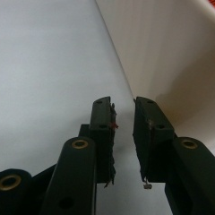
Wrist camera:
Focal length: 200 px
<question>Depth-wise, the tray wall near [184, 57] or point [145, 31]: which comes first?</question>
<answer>the tray wall near [184, 57]</answer>
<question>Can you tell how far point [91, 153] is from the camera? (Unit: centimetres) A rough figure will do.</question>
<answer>7 centimetres</answer>
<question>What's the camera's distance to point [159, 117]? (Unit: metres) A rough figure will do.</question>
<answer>0.08 metres</answer>
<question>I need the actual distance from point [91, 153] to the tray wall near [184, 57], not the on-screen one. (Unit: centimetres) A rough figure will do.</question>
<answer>5 centimetres</answer>
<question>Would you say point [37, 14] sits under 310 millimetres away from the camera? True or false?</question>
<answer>true</answer>
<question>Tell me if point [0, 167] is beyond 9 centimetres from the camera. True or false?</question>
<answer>true</answer>
